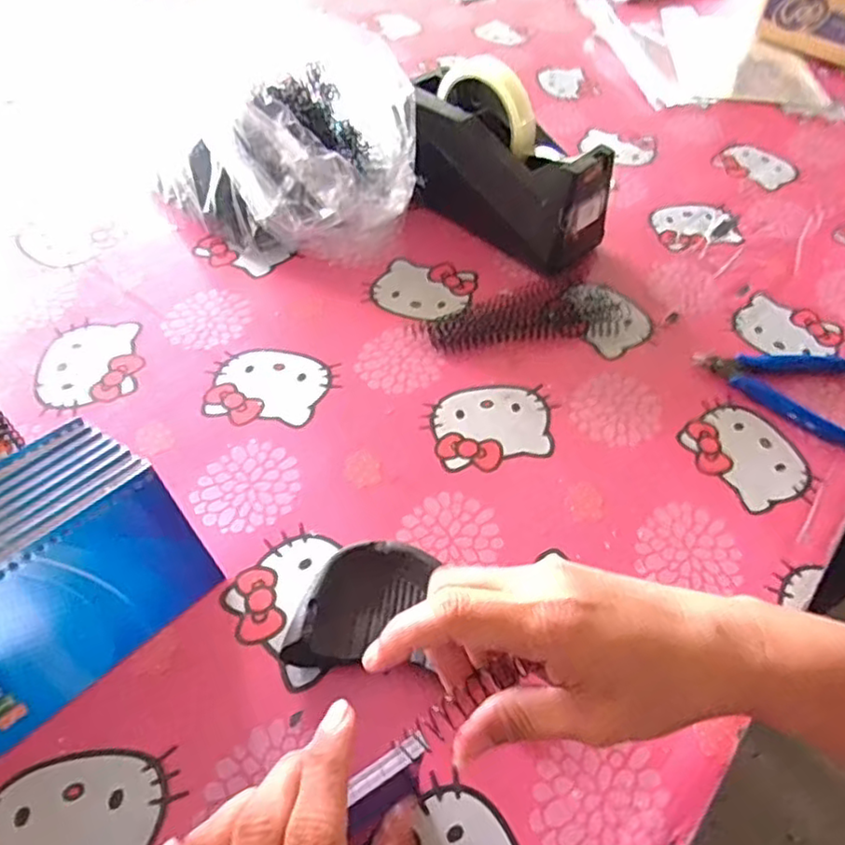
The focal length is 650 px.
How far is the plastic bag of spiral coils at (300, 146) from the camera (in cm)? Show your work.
Opposite edges: (155, 156), (416, 156)
Actual size: about 21.8 cm
Size in the image = 416 - 155 = 261 px
Distance from the camera = focal length * actual size / size in the image = 650 * 21.8 / 261 = 54.3 cm
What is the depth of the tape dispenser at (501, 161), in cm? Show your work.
Opposite edges: (413, 82), (603, 235)
Actual size: about 20.7 cm
Size in the image = sqrt((603 - 413)^2 + (235 - 82)^2) = 244 px
Distance from the camera = focal length * actual size / size in the image = 650 * 20.7 / 244 = 55.1 cm
